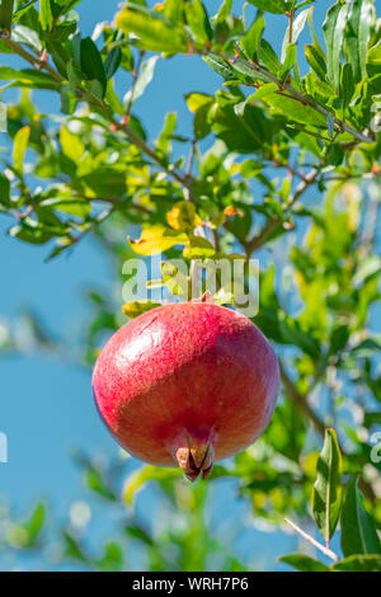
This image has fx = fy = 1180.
Next: overall length of the green leaf near 328,487. Measure in inches. No need to be exact. Leave out the unit. Answer: 2
Now determine: the yellowing leaf near 156,240 or the ripe red pomegranate near 187,385, which is farther from the camera? Answer: yellowing leaf
please estimate depth for the thin twig near 292,93
Measure in inches. No need to be exact. Leave out the unit. Answer: 23
Estimate the ripe red pomegranate near 187,385's real width, not how big it looks in the image. Measure in inches. No need to be exact. Leave out the unit. Answer: 3
Depth to the green leaf near 328,487, please. Measure in inches. No need to be exact. Leave out the unit. Answer: 22
